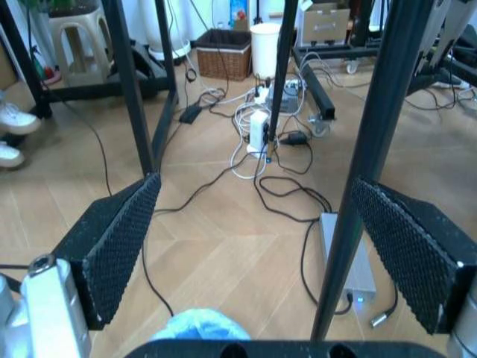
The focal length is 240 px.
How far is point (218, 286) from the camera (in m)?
0.813
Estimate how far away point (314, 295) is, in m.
0.776
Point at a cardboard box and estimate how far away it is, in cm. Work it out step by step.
Pixel: (323, 22)
Opposite edges: (299, 24), (346, 24)
Span in the image = 346 − 299 = 47 px
Actual span ≈ 38.8 cm
Depth = focal length × actual span ÷ span in the image = 240 × 38.8 ÷ 47 = 198.1 cm
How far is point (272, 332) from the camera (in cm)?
71.3
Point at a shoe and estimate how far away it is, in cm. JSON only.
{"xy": [17, 122], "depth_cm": 122.4}
